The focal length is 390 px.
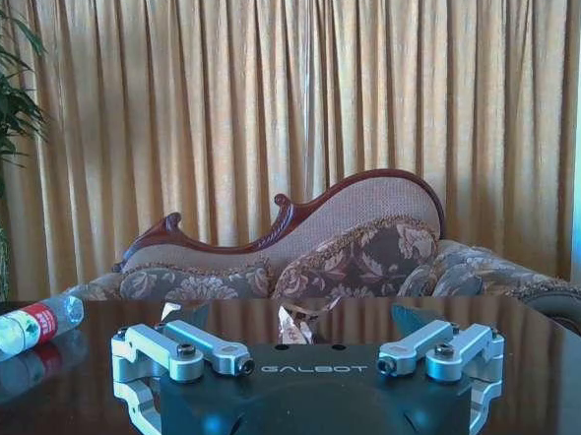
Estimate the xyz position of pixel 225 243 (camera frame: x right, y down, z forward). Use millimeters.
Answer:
(-421, 171, 2508)

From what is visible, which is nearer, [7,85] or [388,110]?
[7,85]

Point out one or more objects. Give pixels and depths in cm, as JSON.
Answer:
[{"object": "bottle", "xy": [25, 329], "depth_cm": 55.0}]

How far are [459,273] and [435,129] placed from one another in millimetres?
1472

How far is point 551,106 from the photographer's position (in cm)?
238.4

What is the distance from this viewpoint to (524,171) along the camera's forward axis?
2453mm

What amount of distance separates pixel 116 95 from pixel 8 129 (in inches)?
26.43

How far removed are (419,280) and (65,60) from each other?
250.2 centimetres

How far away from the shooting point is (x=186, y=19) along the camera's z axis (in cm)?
239.6

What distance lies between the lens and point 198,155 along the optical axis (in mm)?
2472

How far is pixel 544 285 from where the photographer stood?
1.082m

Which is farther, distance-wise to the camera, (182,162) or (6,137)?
(182,162)

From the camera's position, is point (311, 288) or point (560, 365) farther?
point (311, 288)

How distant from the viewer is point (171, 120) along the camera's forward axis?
2.461m

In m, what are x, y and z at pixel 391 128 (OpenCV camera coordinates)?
(0.638, -0.564, 2.457)

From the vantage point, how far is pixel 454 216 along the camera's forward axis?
2.485 metres

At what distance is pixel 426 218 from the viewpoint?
1.863 m

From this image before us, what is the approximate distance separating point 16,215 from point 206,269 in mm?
1595
